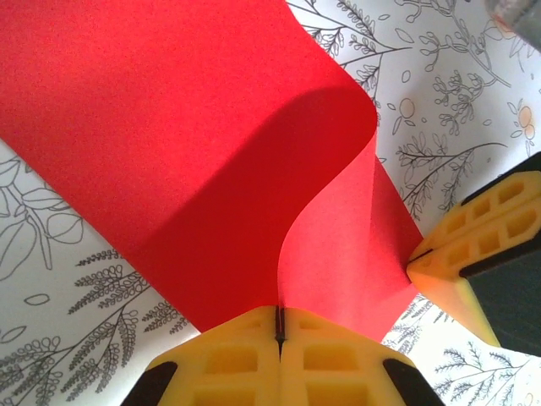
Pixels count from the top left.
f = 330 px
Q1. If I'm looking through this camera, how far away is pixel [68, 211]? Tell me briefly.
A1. Estimated at 3.6 inches.

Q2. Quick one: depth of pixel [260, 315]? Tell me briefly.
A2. 3.3 inches.

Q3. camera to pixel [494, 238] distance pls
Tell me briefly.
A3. Roughly 4.5 inches from the viewpoint.

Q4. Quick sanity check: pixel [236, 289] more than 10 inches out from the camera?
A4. Nope

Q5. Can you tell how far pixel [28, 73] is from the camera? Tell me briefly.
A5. It's 3.4 inches away.

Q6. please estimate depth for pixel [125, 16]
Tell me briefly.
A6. 3.7 inches or so.

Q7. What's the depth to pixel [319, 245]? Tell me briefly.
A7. Roughly 4.7 inches from the viewpoint.

